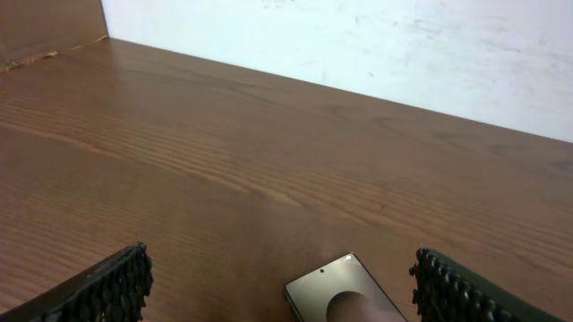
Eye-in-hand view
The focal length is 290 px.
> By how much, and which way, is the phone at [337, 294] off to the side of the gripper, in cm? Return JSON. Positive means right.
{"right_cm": 4.1}
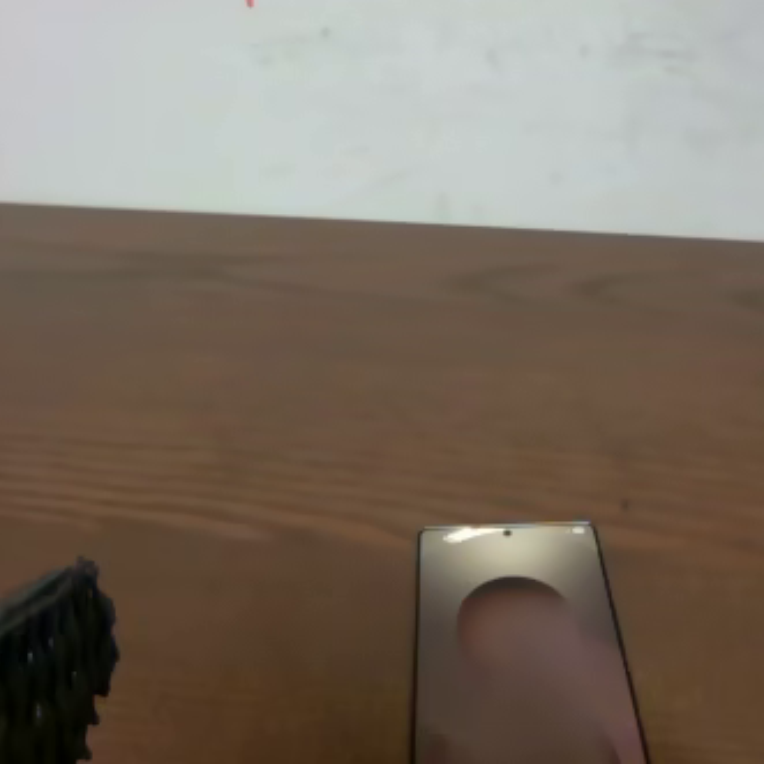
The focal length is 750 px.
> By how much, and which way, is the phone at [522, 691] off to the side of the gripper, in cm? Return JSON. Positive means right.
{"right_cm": 1.4}
